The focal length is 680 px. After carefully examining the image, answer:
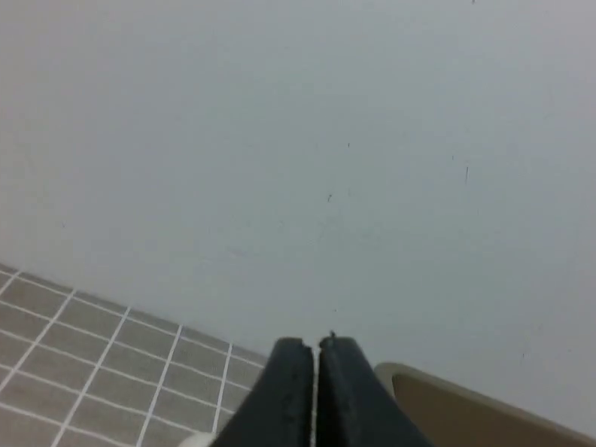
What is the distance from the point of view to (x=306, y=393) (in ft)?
0.308

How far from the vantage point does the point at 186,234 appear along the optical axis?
57.9cm

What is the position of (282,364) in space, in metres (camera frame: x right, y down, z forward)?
(-0.002, 0.021, 0.102)

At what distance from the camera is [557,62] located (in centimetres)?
53.8

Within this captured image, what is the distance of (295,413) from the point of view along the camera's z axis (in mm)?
89

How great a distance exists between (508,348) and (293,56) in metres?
0.328

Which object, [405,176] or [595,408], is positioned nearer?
[405,176]

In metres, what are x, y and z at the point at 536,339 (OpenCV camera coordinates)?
(0.218, 0.106, 0.623)

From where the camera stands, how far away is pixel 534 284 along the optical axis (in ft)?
1.981

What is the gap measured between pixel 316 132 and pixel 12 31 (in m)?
0.244

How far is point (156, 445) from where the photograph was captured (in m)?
0.455

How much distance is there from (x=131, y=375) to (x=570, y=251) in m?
0.382

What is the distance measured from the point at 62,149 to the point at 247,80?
15.9cm

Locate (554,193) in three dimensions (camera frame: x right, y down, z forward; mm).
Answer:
(218, -26, 574)

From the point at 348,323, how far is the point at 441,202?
138 mm

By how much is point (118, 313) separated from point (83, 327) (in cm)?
4.5

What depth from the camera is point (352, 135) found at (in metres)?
0.553

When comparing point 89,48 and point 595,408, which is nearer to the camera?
point 89,48

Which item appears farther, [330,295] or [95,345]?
[330,295]

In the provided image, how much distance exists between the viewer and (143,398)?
1.621 ft

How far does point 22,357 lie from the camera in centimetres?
47.8
